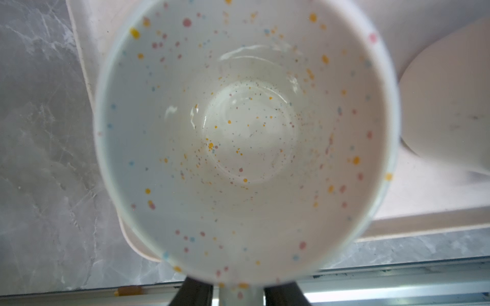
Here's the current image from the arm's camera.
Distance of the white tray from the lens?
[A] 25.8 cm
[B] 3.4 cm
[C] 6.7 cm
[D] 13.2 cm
[D]

